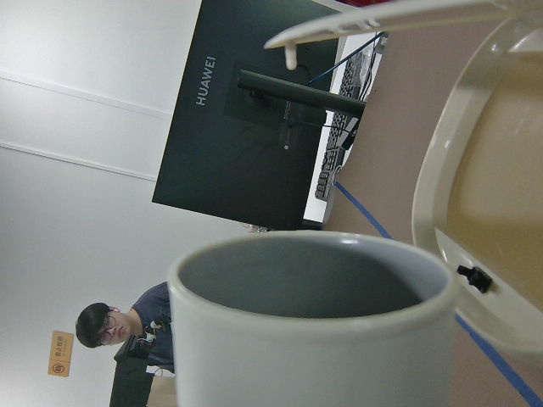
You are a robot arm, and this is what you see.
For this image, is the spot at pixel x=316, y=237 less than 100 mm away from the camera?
no
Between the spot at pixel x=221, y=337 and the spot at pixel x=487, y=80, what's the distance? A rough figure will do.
From the spot at pixel x=221, y=337 to the spot at pixel x=487, y=80 it is 186 mm.
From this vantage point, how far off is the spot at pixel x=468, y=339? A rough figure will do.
The range from the camera to the spot at pixel x=468, y=339 is 341 mm.
